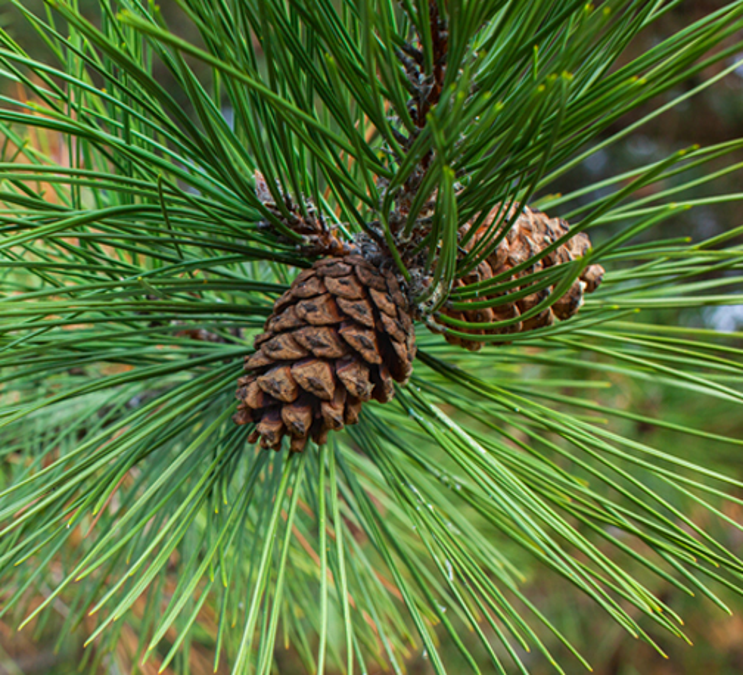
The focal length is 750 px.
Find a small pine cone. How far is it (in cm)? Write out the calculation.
Location: (326, 352)
Edges: (254, 441), (391, 273)
Apparent size = sqrt((391 - 254)**2 + (441 - 273)**2) = 217 px
Real size ~ 6.3 cm
Depth = focal length * real size / apparent size = 750 * 6.3 / 217 = 21.8 cm
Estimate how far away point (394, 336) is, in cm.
21.8
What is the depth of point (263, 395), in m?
0.219
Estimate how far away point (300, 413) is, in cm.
21.6
